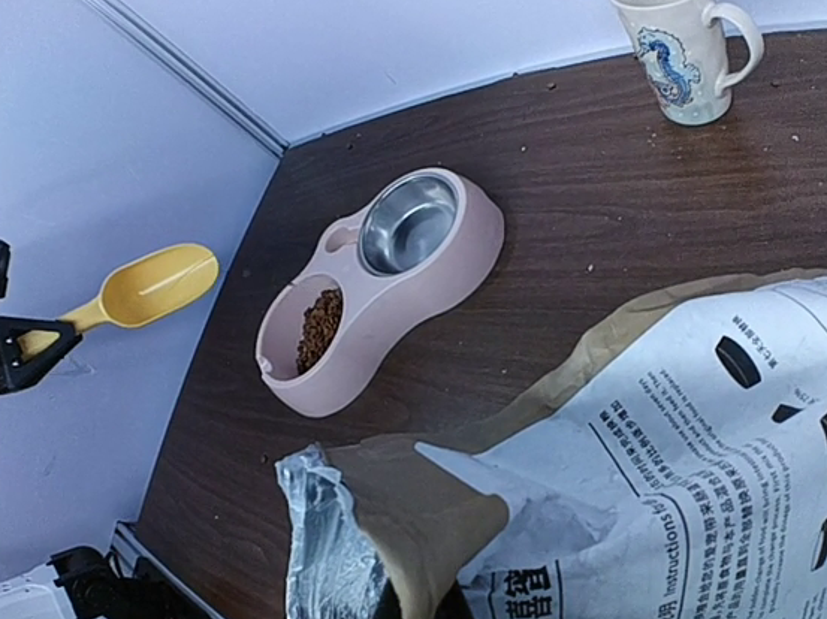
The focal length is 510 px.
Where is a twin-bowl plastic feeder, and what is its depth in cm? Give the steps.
Position in the image: (419, 233)
Opposite edges: (266, 381), (478, 189)
Size in pixels = sqrt((478 - 266)^2 + (381 - 189)^2) = 286 px
True size ≈ 28.6 cm
Distance = focal length * true size / size in pixels = 510 * 28.6 / 286 = 51.0 cm
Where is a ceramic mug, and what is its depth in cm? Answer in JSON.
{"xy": [669, 11], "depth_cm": 29.8}
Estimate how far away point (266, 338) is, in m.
0.548
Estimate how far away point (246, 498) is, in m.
0.525
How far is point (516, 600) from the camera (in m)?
0.086
